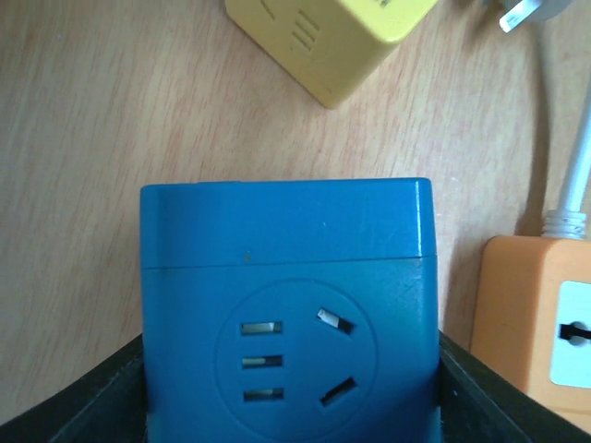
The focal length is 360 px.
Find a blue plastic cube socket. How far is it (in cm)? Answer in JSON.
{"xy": [285, 305], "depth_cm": 6.9}
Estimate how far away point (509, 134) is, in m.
0.150
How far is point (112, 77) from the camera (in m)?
0.136
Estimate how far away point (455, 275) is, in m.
0.146
